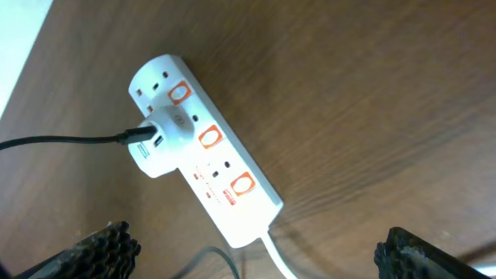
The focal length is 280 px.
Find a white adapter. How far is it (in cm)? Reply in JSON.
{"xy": [194, 145], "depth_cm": 27.4}
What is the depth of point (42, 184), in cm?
45.8
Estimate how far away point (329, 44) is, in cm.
23.5
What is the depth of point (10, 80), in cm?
43.7
